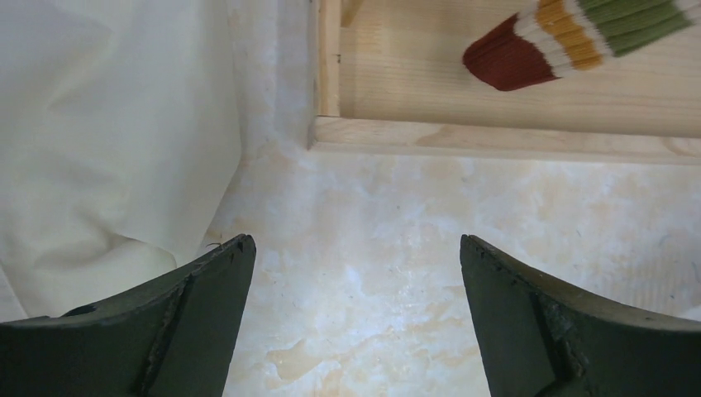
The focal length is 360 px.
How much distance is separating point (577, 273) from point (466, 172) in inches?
5.83

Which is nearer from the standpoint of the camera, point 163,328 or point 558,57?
point 163,328

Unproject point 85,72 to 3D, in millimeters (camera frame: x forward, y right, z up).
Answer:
(222, -170, 79)

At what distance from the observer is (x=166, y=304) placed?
0.269 feet

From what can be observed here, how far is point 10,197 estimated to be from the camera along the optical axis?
20.5 cm

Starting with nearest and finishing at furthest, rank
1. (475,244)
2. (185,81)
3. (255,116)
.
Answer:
(475,244) → (185,81) → (255,116)

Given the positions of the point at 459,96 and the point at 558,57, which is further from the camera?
the point at 459,96

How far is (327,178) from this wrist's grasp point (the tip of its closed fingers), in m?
0.135

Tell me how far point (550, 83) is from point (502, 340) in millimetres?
289

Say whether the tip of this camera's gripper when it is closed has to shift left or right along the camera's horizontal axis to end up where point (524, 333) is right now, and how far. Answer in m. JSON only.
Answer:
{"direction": "right", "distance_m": 0.044}

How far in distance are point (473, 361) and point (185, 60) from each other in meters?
0.318

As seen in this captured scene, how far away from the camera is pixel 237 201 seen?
0.863 feet

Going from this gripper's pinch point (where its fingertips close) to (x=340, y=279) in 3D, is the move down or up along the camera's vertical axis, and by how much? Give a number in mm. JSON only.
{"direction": "down", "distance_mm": 45}

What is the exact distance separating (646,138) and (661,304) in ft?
0.606

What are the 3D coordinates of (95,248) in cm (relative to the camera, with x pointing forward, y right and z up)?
(21.8, -16.1, -3.1)

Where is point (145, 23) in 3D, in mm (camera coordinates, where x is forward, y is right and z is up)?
(221, -132, 110)

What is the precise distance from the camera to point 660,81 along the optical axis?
348mm

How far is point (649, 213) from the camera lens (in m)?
0.350

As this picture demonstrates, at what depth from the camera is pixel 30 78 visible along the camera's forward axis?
20.8 cm

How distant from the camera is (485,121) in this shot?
304mm

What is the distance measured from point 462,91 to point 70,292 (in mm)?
311

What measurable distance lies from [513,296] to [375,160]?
0.199 meters

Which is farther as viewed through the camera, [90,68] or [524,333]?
[90,68]

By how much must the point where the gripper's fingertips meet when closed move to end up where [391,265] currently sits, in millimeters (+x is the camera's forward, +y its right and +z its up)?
(141, 28, -35)

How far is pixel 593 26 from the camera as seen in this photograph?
17.7cm

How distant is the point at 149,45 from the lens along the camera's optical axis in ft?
0.721

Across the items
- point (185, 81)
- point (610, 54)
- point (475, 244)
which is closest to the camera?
point (475, 244)
